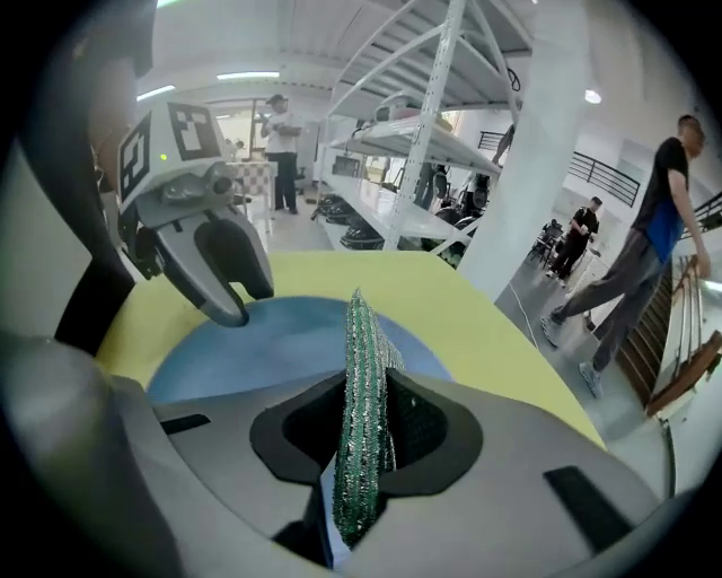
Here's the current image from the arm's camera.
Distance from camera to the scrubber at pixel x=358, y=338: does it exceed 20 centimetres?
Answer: no
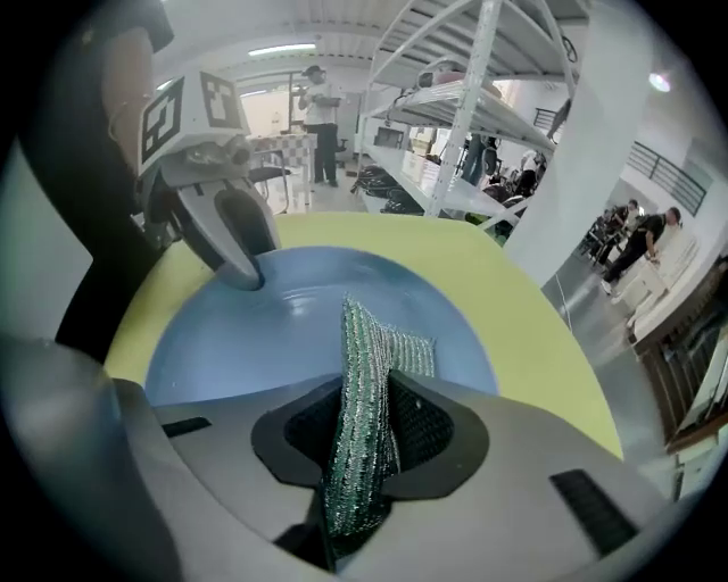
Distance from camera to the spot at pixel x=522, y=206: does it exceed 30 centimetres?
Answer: yes
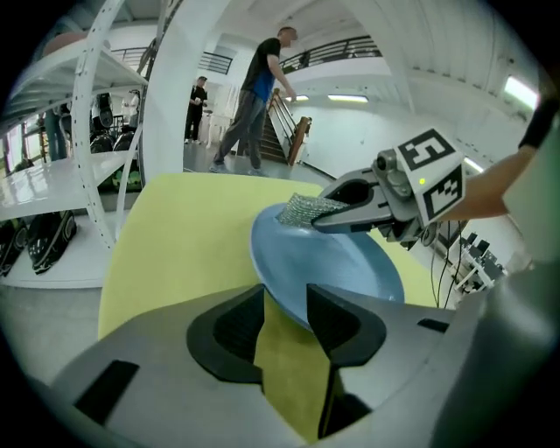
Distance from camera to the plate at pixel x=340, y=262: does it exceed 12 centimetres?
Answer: yes
